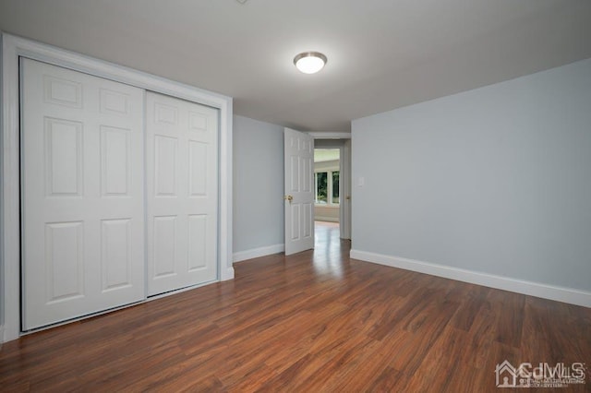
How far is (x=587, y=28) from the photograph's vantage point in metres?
1.85

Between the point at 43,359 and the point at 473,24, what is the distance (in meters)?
3.80

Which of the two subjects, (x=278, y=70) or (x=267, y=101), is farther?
(x=267, y=101)

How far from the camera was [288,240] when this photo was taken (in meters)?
4.38

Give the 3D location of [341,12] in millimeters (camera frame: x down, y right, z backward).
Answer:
(-1273, 316, -1699)

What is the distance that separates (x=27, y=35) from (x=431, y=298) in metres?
4.23

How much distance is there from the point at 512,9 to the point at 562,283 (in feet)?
8.36

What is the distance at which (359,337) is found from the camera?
1.86 meters

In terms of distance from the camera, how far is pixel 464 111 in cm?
303

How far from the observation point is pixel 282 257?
4.19 metres

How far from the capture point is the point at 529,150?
2604 millimetres

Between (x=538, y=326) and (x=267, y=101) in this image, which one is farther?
(x=267, y=101)

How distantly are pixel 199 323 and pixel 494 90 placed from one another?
3909mm

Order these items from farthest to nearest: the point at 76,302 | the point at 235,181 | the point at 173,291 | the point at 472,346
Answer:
the point at 235,181
the point at 173,291
the point at 76,302
the point at 472,346

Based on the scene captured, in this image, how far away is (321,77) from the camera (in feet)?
8.66

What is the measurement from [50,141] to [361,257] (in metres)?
3.97

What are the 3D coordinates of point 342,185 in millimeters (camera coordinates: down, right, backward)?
(-268, 1178, -6215)

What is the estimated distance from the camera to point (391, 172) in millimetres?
3719

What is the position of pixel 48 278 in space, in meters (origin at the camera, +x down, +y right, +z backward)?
(0.67, -2.04, -2.03)

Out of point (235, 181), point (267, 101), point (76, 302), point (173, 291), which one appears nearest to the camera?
point (76, 302)

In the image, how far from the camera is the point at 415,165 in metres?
3.47

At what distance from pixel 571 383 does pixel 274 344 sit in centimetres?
176

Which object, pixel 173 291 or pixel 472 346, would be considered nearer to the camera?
pixel 472 346
